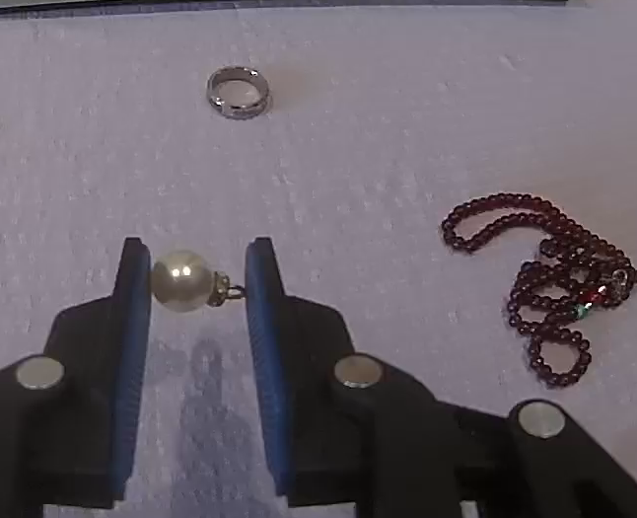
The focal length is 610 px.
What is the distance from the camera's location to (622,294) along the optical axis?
0.636 feet

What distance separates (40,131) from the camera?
0.184 metres

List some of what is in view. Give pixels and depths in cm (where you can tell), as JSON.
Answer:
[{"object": "dark red bead necklace", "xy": [545, 274]}, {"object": "silver ring", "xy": [239, 92]}, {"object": "pearl earring", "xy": [182, 280], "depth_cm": 12.4}]

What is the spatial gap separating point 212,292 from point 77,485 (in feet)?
0.217

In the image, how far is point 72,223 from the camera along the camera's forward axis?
0.171 m

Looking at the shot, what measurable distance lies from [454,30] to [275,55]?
0.088 meters

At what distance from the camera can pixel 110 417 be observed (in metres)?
0.073

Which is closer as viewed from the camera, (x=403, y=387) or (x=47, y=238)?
(x=403, y=387)

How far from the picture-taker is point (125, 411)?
7.5 cm

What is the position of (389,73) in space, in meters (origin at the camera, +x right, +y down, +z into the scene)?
(0.029, -0.072, 0.231)

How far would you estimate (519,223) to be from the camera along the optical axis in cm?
20.4

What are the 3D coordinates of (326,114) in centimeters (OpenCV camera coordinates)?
(0.3, -5.1, 21.4)

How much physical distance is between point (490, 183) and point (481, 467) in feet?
0.498

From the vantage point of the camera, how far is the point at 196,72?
8.33 inches

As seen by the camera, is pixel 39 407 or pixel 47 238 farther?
pixel 47 238

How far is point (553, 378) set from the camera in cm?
17.5

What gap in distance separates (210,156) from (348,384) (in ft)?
0.423

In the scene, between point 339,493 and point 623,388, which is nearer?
point 339,493
